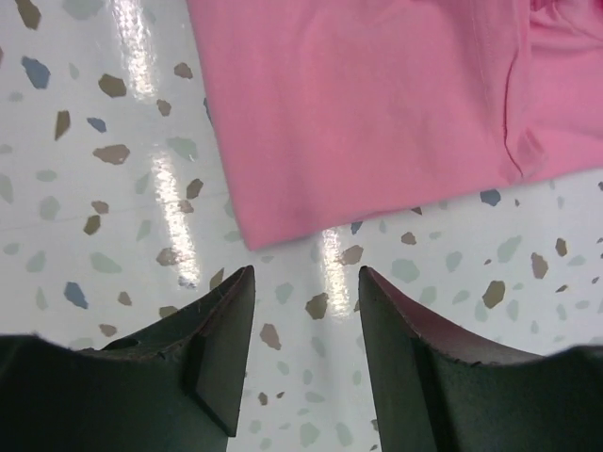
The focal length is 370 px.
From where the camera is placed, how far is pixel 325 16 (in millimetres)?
220

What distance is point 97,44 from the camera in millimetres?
212

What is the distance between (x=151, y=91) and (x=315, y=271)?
0.493 feet

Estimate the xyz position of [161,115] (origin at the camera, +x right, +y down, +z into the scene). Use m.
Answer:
(-0.089, -0.070, 0.222)

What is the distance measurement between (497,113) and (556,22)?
2.43 inches

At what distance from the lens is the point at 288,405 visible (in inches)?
10.38

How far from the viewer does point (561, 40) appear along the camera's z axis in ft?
0.76

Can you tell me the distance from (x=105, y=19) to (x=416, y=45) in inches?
7.26

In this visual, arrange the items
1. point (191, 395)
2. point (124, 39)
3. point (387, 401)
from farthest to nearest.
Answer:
point (124, 39) > point (387, 401) > point (191, 395)

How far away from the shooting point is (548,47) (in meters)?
0.23

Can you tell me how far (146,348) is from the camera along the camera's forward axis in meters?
0.07

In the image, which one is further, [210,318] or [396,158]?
[396,158]

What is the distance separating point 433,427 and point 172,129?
0.700ft

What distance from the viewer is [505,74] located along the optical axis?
0.775ft

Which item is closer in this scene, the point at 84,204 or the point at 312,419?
the point at 84,204

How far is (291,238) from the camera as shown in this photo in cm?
24.2

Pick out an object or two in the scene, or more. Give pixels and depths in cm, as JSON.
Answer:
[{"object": "pink cloth", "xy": [377, 104], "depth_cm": 23.3}]

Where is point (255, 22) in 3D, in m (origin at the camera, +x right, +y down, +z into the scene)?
(-0.031, -0.124, 0.217)
